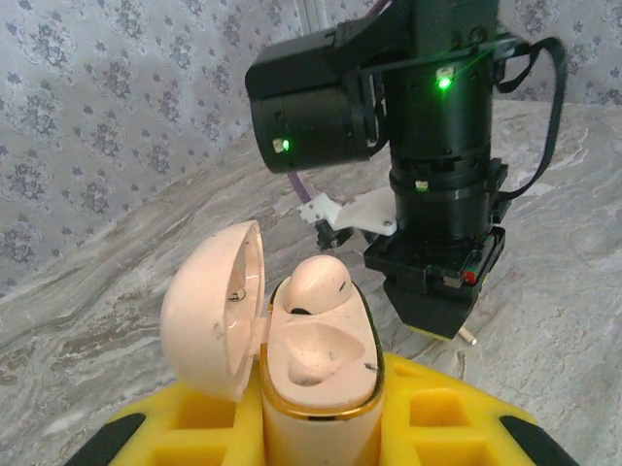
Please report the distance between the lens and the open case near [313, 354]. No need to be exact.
Somewhere near 7 centimetres.
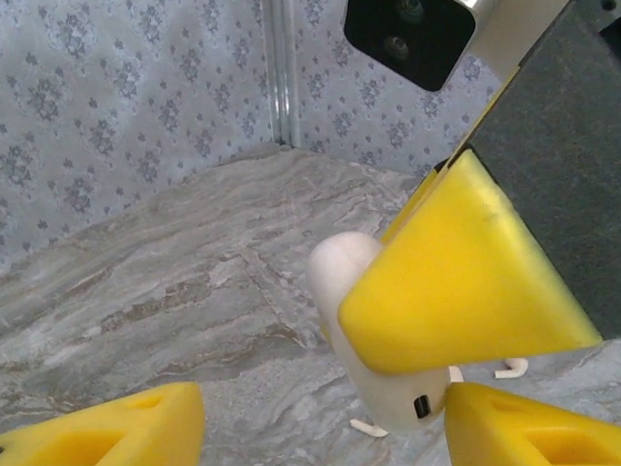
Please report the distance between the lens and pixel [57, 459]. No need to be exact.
Somewhere near 6 centimetres.
